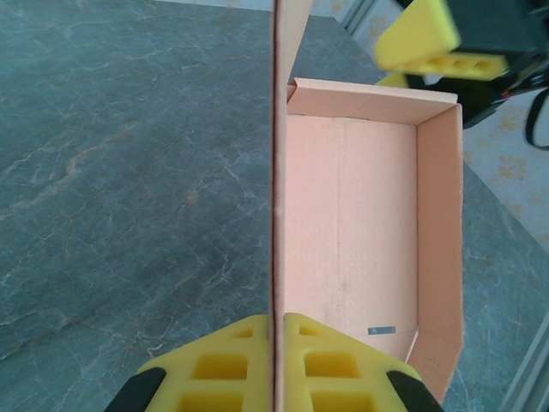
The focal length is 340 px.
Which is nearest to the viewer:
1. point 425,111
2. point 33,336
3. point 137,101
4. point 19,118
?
point 425,111

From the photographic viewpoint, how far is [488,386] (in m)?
0.377

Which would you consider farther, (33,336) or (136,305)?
(136,305)

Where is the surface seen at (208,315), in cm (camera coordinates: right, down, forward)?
(-5.3, 9.4, 29.1)

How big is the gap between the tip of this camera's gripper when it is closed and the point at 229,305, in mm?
220

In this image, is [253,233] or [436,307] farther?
[253,233]

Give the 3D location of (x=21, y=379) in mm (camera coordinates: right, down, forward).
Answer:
(-162, 113, 218)

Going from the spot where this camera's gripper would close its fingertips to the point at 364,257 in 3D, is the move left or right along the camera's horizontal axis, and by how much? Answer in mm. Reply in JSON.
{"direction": "right", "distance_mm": 59}

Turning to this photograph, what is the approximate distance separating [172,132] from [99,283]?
0.189 m

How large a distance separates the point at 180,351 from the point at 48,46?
43.8 centimetres

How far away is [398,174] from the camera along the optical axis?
0.221 meters

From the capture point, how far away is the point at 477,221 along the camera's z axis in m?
0.561

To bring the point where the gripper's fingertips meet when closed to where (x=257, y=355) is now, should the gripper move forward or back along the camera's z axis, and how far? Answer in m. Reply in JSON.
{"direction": "back", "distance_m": 0.025}

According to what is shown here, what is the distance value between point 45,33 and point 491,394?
2.138 feet

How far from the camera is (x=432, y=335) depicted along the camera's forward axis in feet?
0.697

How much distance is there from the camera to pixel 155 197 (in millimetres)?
331

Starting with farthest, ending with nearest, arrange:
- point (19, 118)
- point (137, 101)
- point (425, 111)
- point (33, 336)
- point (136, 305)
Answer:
1. point (137, 101)
2. point (19, 118)
3. point (136, 305)
4. point (33, 336)
5. point (425, 111)

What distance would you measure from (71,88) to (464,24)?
368mm

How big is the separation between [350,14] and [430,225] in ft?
2.441

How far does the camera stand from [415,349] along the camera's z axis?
0.218 meters

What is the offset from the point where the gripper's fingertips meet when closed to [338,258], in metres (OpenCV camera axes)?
(0.041, -0.002, 0.118)

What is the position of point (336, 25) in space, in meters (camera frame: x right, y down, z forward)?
(0.151, -0.414, 0.764)

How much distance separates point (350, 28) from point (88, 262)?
78.9cm

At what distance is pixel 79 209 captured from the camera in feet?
0.962

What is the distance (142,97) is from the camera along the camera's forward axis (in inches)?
15.58

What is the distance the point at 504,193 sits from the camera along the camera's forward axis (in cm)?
64.6

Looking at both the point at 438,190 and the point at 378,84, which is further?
the point at 378,84
